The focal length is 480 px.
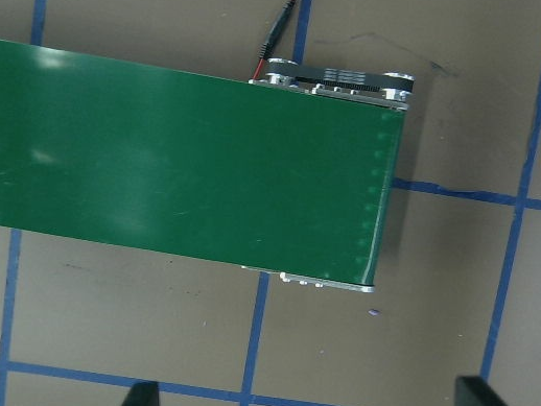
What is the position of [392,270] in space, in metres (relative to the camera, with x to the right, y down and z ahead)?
(0.121, 0.068, 0.479)

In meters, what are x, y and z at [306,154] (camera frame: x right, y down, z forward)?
(0.030, -0.039, 0.397)

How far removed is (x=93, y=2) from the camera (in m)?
0.45

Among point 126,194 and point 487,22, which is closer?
point 126,194

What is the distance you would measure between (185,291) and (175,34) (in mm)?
246

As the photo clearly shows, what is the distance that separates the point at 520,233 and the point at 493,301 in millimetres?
73

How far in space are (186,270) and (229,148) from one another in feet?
0.48

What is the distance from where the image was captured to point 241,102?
15.42 inches

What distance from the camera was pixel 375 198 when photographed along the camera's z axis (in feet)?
1.32

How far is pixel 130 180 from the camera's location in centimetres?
39.6

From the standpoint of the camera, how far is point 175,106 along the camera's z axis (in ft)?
1.28

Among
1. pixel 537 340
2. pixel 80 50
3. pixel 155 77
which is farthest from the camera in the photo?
pixel 537 340

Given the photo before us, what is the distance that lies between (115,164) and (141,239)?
65mm

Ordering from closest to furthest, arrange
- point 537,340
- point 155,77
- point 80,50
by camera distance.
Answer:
point 155,77 → point 80,50 → point 537,340

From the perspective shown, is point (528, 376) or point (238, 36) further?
point (528, 376)

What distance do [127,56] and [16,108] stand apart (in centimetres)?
11.3

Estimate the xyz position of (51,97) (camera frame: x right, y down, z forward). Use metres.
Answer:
(-0.176, -0.085, 0.389)

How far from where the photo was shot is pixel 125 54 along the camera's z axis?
0.45 meters

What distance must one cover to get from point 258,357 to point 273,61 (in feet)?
0.94

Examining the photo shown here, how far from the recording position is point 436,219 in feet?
1.56

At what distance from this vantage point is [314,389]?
1.610 ft

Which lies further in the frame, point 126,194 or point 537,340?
point 537,340

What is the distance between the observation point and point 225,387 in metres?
0.49
